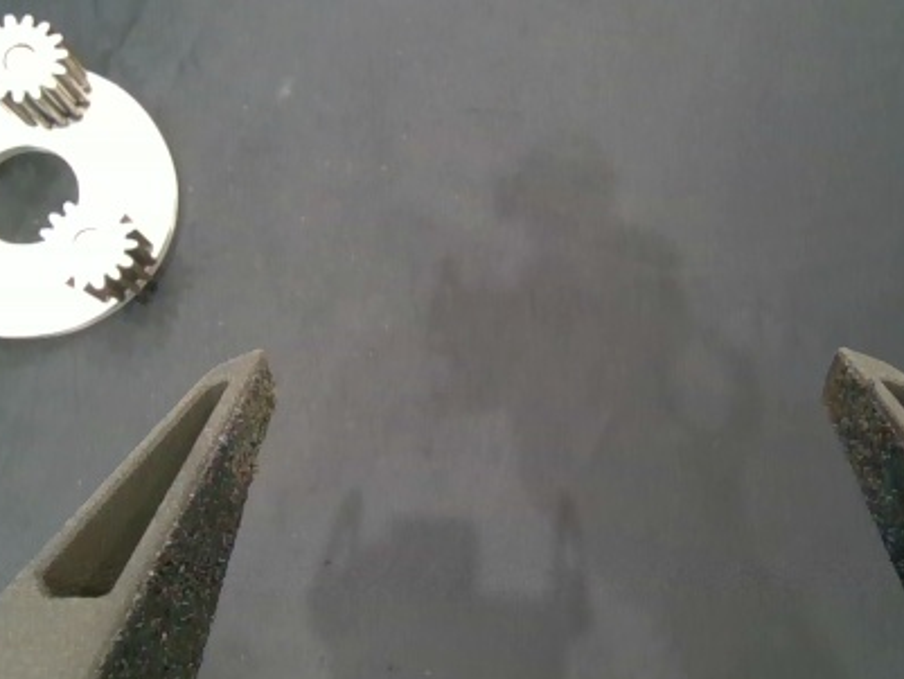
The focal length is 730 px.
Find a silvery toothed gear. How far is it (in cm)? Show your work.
Location: (28, 68)
Edges: (2, 103), (61, 44)
Size in pixels = √((61 - 2)² + (103 - 44)²) = 83 px
True size ≈ 3.7 cm
Distance = focal length · true size / size in pixels = 730 · 3.7 / 83 = 32.5 cm
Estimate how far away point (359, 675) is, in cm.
33.9
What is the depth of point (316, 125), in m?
0.371
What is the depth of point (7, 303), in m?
0.344
